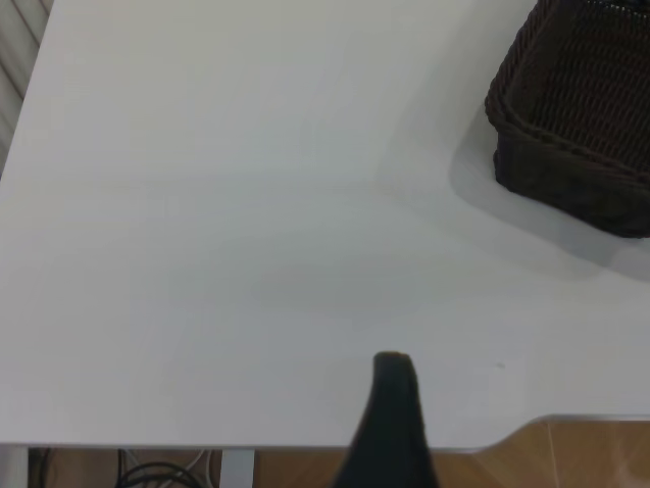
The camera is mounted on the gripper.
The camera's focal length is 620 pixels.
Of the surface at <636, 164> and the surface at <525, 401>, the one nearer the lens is the surface at <525, 401>.
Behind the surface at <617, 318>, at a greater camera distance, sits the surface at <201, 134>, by 0.080 m.
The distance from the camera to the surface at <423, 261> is 0.525 m.
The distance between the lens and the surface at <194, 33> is 0.639 m.
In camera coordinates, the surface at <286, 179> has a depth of 0.561 m.
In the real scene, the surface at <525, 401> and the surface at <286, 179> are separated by 0.272 m, point to point.
